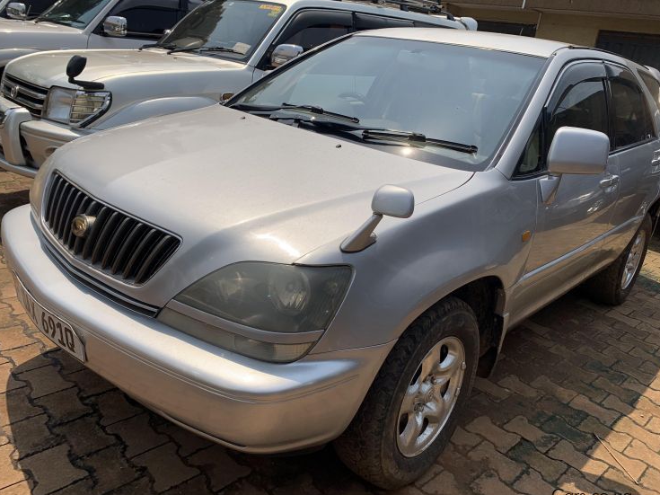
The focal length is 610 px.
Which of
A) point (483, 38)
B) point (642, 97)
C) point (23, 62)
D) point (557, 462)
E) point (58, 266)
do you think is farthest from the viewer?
point (23, 62)

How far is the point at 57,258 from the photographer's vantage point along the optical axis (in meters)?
2.42

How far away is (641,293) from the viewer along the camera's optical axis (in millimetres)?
5159

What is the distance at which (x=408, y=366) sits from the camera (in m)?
2.18

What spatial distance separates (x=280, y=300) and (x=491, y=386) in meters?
1.88

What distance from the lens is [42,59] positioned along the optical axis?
16.5 feet

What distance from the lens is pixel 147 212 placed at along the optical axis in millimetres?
2148

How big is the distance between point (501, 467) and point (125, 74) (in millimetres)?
3732

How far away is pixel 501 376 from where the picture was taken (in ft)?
11.5

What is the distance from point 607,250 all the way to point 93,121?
3.63 meters

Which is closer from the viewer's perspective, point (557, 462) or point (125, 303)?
point (125, 303)

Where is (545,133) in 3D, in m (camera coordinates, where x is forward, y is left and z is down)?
(2.90, -1.03, -0.55)

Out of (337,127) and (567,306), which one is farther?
(567,306)

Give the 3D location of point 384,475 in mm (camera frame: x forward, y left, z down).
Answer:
(2314, -207, 863)

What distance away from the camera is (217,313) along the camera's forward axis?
1946mm

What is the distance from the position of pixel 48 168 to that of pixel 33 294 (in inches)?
26.7

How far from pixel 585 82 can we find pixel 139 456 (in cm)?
295

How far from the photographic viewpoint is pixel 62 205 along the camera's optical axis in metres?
2.50

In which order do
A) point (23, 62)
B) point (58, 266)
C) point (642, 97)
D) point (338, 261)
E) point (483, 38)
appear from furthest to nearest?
point (23, 62) → point (642, 97) → point (483, 38) → point (58, 266) → point (338, 261)

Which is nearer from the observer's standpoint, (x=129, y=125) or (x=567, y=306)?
(x=129, y=125)

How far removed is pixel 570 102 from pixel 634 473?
1848 mm

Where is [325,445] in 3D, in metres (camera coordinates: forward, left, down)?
(2.18, 0.02, 0.70)

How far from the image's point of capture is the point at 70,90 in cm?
439
